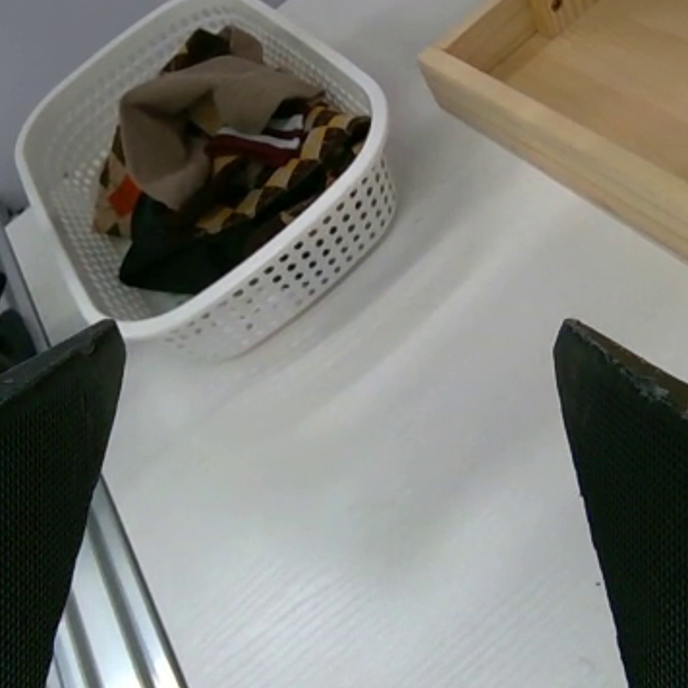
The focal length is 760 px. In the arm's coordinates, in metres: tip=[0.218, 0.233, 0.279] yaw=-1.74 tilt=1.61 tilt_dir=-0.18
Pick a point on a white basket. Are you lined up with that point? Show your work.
White basket: at (306, 259)
Spot straight below the gripper: (573, 652)
Gap right in the image ≈ -0.112 m
Gap up in the image ≈ 0.218 m
Image right, in the arm's axes = (cos(yaw), sin(yaw)) = (cos(-1.74), sin(-1.74)) = (-0.168, -0.986)
Image up, in the arm's axes = (-sin(yaw), cos(yaw)) = (0.986, -0.168)
Move = gap right × image right + gap up × image up = -0.112 × (-0.168, -0.986) + 0.218 × (0.986, -0.168) = (0.234, 0.074) m
Goal = tip + move = (0.218, 0.233) + (0.234, 0.074) = (0.452, 0.307) m
Length of the move = √(0.234² + 0.074²) = 0.245 m
Lined up (within 0.02 m)? 0.245 ≥ 0.02, so no
